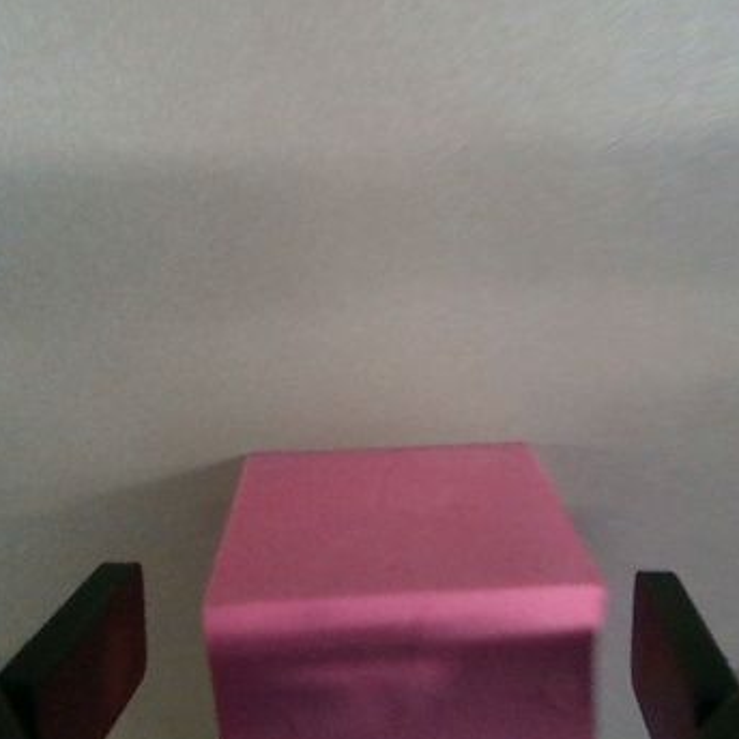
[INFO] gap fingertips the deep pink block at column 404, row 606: 50 mm
